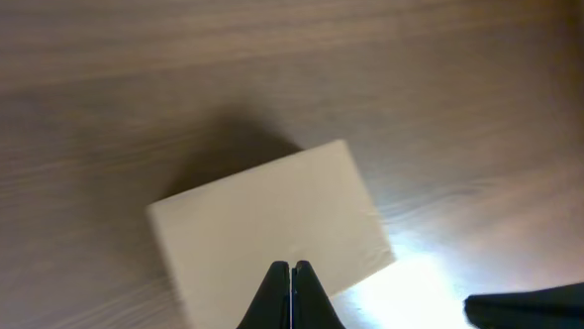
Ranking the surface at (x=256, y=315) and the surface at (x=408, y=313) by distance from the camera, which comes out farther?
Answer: the surface at (x=408, y=313)
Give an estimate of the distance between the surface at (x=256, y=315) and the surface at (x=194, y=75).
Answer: 37.6 cm
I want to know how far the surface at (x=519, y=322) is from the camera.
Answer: 15.5 cm
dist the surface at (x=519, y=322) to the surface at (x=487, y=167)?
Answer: 43.1 cm
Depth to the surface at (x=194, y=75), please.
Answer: 39.4 cm
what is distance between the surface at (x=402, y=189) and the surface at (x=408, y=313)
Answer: 17.8 cm
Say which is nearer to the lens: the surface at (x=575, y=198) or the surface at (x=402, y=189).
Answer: the surface at (x=402, y=189)
